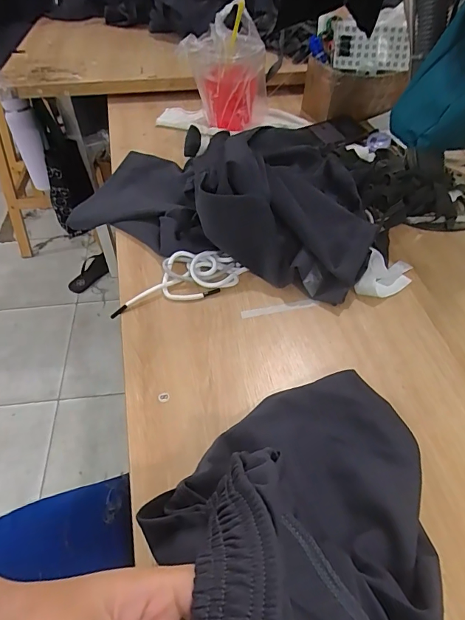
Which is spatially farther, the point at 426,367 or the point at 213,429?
the point at 426,367

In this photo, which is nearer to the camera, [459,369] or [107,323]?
[459,369]

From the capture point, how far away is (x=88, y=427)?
121.6 cm

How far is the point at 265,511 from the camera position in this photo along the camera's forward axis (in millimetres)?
228

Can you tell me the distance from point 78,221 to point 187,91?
0.446 metres

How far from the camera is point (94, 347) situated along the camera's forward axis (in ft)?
4.581

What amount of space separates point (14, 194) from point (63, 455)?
0.987 m

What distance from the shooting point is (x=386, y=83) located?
76.6 centimetres

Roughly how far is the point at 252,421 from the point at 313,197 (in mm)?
321

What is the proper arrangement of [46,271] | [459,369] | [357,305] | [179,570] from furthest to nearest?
[46,271]
[357,305]
[459,369]
[179,570]

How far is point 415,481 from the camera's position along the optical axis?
342 millimetres

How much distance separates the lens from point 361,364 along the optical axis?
1.479 feet

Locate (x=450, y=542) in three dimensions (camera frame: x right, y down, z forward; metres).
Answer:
(0.178, 0.190, 0.338)

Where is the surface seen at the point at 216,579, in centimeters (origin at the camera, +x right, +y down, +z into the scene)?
(-0.8, 13.0, 20.0)

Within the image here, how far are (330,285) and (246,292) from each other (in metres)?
0.105

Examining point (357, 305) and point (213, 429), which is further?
point (357, 305)

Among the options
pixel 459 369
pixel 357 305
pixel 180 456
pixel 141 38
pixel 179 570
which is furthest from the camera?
pixel 141 38

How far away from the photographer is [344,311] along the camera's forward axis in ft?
1.641

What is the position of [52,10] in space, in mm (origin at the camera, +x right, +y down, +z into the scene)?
(-529, -877, 1212)

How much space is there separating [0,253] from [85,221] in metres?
1.312

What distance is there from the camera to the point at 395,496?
1.111 feet

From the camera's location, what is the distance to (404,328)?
0.482 meters

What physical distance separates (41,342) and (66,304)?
0.185m
